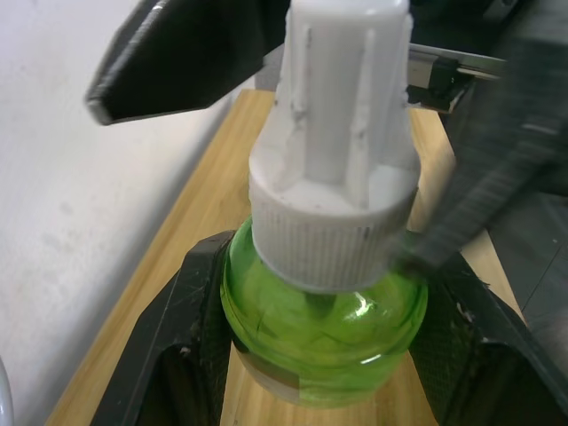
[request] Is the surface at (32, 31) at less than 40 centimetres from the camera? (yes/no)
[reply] yes
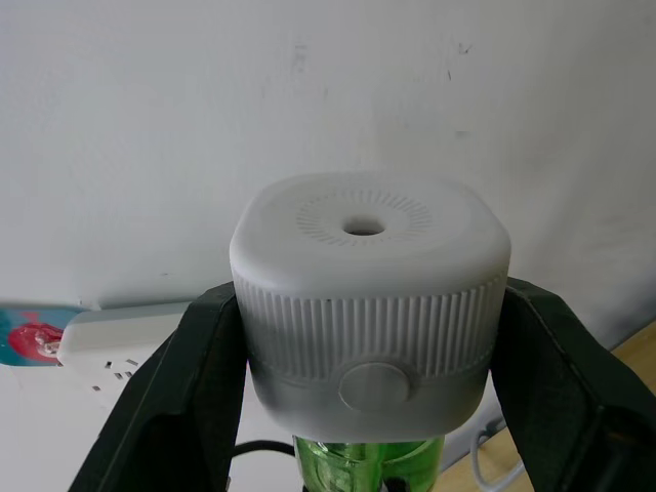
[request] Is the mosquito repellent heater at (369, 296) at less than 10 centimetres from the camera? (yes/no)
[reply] yes
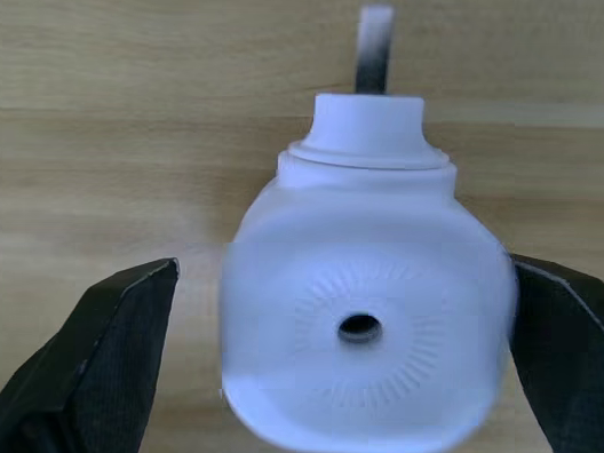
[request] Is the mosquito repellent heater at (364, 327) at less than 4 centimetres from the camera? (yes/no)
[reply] no
